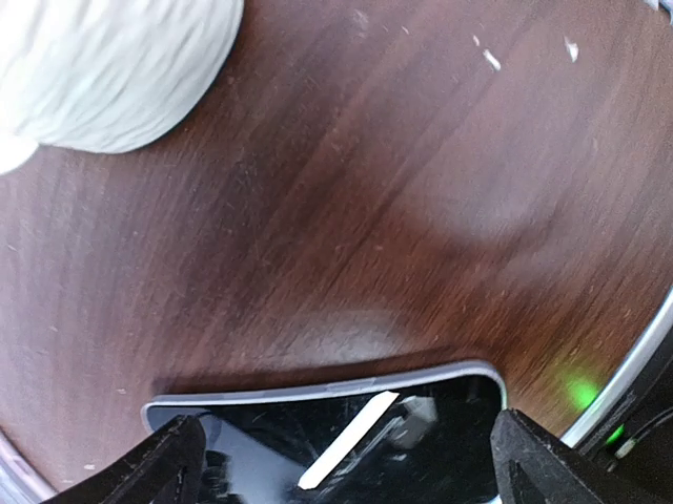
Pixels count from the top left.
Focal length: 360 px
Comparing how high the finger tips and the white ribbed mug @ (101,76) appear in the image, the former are lower.
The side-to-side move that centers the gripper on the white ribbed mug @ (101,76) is 0.063 m to the left.
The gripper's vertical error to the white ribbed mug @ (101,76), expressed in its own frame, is 0.100 m up.
